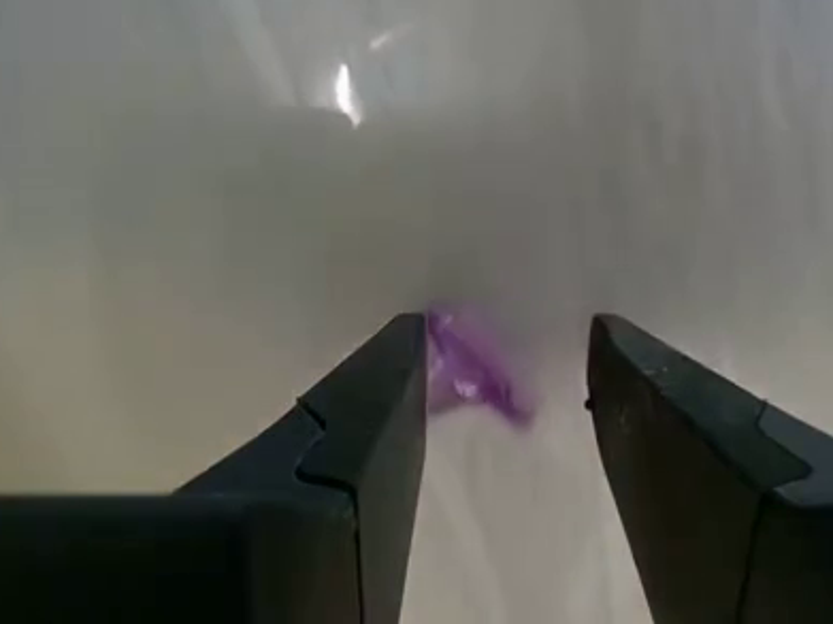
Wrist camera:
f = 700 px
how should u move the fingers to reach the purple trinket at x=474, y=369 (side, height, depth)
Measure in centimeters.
0.8 cm to the left; 0.7 cm down; 0.6 cm forward
